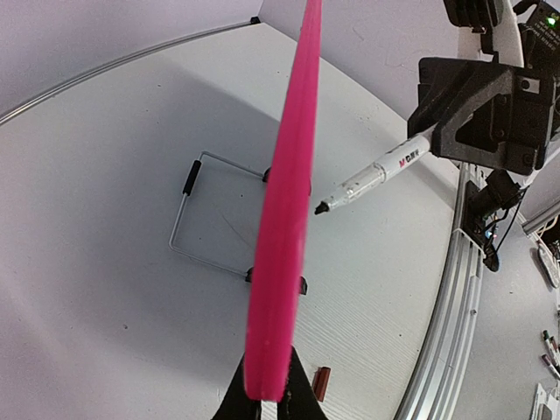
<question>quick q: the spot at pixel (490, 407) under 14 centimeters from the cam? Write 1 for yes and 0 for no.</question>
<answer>0</answer>
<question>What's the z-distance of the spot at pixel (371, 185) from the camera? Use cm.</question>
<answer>11.2 centimeters.</answer>
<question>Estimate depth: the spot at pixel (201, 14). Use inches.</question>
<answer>24.1 inches.</answer>
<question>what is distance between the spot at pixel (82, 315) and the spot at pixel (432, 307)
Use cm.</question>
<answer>49.2 centimeters.</answer>
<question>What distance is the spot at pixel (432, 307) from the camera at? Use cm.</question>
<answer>41.9 centimeters.</answer>
